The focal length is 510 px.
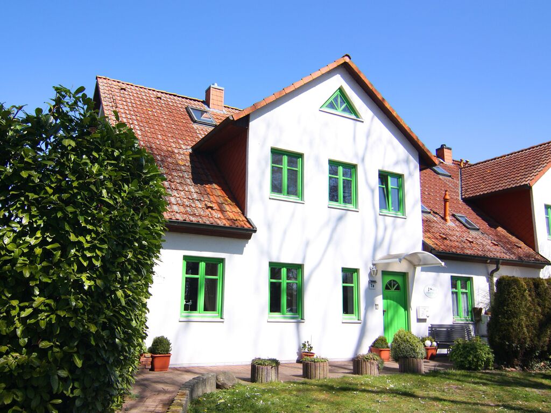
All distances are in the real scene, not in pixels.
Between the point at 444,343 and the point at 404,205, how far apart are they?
4498 millimetres

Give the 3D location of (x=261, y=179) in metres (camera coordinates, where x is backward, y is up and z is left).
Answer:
(-13.83, 0.72, 0.37)

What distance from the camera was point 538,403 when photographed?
30.1ft

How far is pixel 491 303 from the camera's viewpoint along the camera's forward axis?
14070 millimetres

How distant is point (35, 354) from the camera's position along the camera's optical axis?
5047mm

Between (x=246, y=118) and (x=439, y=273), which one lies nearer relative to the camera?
(x=246, y=118)

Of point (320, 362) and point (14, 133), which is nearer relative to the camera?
point (14, 133)

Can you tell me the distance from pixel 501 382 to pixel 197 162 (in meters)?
9.67

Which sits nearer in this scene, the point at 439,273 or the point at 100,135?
the point at 100,135

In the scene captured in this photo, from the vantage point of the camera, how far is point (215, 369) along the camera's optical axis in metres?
11.6

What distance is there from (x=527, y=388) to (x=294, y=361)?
5514 millimetres

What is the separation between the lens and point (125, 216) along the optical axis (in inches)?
235

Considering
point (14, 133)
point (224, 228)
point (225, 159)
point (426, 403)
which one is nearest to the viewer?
point (14, 133)

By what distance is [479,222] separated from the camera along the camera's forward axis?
66.7 ft

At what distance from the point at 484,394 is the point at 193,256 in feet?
23.0

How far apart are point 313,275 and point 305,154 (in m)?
3.48

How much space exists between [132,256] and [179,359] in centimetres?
657

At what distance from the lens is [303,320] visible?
44.9 ft

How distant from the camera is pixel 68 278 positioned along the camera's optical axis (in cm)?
530

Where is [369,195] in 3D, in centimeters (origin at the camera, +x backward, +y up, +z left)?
(-1564, 34, -288)

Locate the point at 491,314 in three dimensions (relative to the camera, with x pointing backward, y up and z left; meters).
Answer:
(-13.86, -2.94, -5.88)

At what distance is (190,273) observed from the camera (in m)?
12.5

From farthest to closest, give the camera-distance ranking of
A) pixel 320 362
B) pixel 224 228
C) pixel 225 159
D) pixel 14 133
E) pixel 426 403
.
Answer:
pixel 225 159 > pixel 224 228 > pixel 320 362 > pixel 426 403 > pixel 14 133
